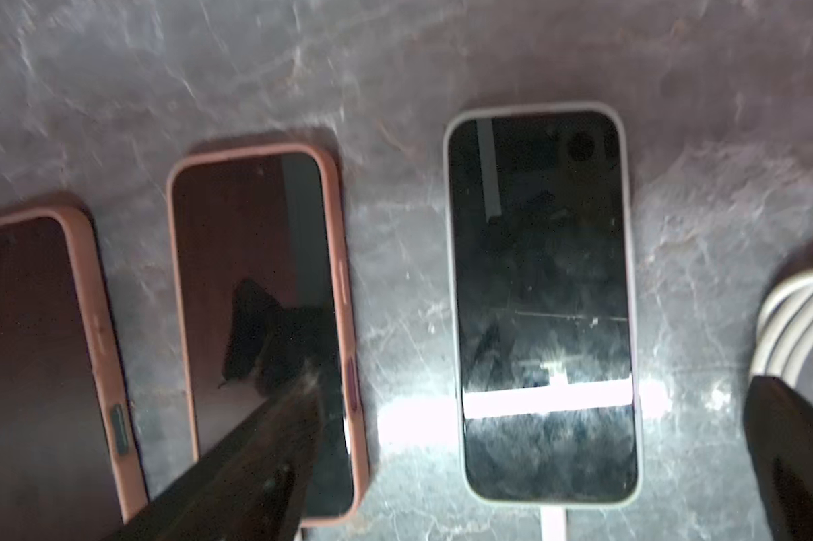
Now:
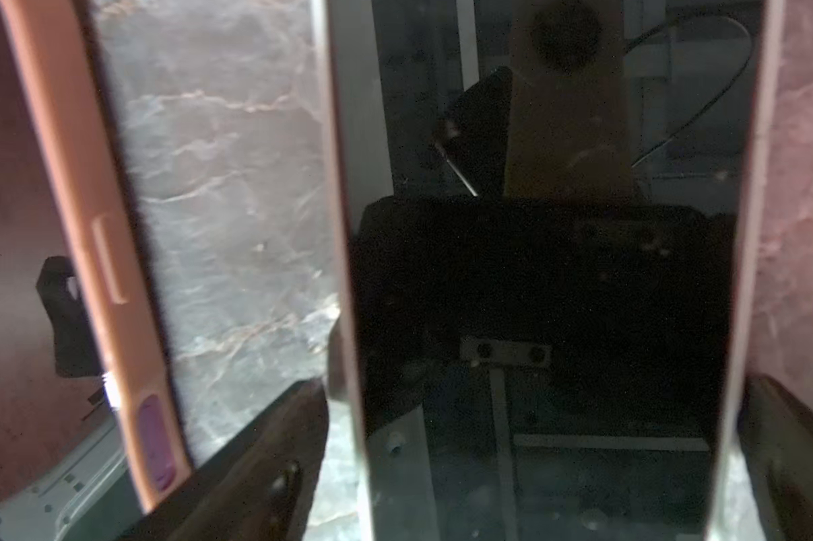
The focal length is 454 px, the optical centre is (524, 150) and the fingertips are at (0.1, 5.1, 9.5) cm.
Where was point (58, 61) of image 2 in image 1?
[332, 192]
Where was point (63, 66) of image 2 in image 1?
[334, 194]
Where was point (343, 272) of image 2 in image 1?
[450, 281]
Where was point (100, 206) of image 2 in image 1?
[340, 257]
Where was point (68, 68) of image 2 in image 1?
[335, 195]
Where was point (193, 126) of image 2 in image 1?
[380, 217]
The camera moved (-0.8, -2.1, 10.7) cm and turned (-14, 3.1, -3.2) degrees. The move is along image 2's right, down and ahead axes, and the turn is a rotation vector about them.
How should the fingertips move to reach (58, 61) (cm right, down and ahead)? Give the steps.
In image 1: (332, 192)
Lens distortion: small
Without the rotation = (332, 192) rotated by (14, -3.1, 3.2) degrees = (301, 68)
Disparity in x = 301 - 58 = 243 px
Pixels from centre = 301 - 524 = -223 px
Depth = (focal length * move right - pixels from centre * move ahead) / disparity = (454 * (-0.8) - (-223) * 10.7) / 243 = (-363.2 - (-2386.1)) / 243 = 2022.9 / 243 = 8.3 cm
Right of the camera = (x - centre x) * depth / focal length = (58 - 524) * 8.3 / 454 = -8.5 cm
Down from the camera = (y - centre y) * depth / focal length = (61 - 150) * 8.3 / 454 = -1.6 cm
Offset = (right, down, depth) - fingertips = (-8.5, -1.6, 8.3) - (0.1, 5.1, 9.5) = (-8.6, -6.7, -1.2) cm
Between the fingers? no
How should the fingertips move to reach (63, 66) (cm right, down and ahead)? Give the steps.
In image 1: (334, 194)
Lens distortion: small
Without the rotation = (334, 194) rotated by (14, -3.1, 3.2) degrees = (303, 70)
Disparity in x = 303 - 63 = 240 px
Pixels from centre = 303 - 524 = -221 px
Depth = (focal length * move right - pixels from centre * move ahead) / disparity = (454 * (-0.8) - (-221) * 10.7) / 240 = (-363.2 - (-2364.7)) / 240 = 2001.5 / 240 = 8.3 cm
Right of the camera = (x - centre x) * depth / focal length = (63 - 524) * 8.3 / 454 = -8.4 cm
Down from the camera = (y - centre y) * depth / focal length = (66 - 150) * 8.3 / 454 = -1.5 cm
Offset = (right, down, depth) - fingertips = (-8.4, -1.5, 8.3) - (0.1, 5.1, 9.5) = (-8.5, -6.6, -1.2) cm
Between the fingers? no
